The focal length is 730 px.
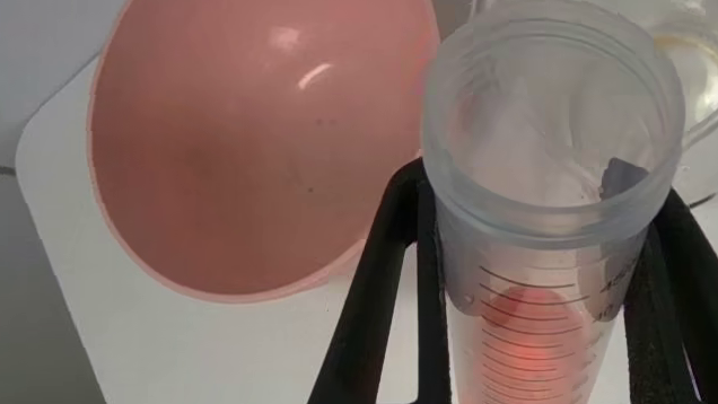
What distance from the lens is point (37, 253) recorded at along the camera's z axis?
54.5cm

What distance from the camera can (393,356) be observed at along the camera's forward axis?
1.030ft

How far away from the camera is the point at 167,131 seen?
32.5cm

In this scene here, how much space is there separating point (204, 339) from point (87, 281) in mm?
80

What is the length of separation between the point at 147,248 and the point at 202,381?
9.6 centimetres

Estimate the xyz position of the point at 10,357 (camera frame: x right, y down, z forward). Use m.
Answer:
(-0.293, 0.133, 0.668)

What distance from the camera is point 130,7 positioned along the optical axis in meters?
0.30

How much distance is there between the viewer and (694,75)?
0.26 m

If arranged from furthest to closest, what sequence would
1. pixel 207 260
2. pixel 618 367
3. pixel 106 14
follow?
pixel 106 14 > pixel 207 260 > pixel 618 367

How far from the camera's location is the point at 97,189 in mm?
293

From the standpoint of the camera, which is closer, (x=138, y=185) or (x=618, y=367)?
(x=618, y=367)

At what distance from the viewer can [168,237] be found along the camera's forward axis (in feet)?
0.98

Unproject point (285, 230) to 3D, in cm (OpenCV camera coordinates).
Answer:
(-3.0, 1.2, 32.2)

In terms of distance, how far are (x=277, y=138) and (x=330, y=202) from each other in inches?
1.64

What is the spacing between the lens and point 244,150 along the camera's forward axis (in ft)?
1.11

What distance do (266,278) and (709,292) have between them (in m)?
0.21

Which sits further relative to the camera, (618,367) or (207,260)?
(207,260)

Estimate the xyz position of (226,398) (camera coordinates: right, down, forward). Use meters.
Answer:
(-0.059, 0.091, 0.347)

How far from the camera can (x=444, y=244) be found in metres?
0.11

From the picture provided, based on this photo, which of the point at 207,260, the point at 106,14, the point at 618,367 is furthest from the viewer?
the point at 106,14

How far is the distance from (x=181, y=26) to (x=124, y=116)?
45 millimetres

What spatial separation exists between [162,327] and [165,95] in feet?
0.38
